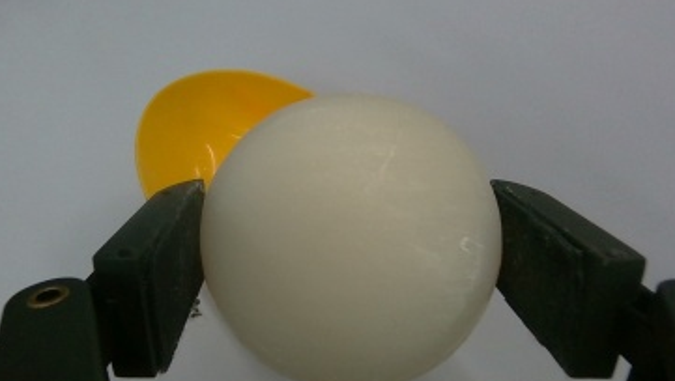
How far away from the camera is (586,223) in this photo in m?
0.079

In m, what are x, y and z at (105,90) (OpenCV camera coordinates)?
(-0.144, -0.062, 0.241)

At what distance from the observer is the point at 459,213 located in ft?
0.282

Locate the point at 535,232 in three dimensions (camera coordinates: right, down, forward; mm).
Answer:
(38, 8, 81)

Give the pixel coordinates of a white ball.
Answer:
[350, 241]

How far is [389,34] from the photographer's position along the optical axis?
232 mm

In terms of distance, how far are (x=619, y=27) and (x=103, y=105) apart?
0.954ft

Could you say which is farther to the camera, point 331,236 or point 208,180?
point 208,180

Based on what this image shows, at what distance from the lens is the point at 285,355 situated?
8.4 cm

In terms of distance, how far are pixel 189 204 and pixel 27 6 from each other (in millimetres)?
310

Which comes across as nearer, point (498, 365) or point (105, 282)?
point (105, 282)

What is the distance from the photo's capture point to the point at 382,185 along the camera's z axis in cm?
8.4

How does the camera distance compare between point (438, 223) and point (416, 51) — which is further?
point (416, 51)

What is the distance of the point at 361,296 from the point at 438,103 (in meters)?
0.155

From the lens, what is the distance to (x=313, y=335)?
0.269ft

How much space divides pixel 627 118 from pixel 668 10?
0.231 ft

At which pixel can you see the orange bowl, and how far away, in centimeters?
(199,129), 17.1 centimeters

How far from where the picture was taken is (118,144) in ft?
0.738

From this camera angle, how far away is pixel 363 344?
8.1 centimetres
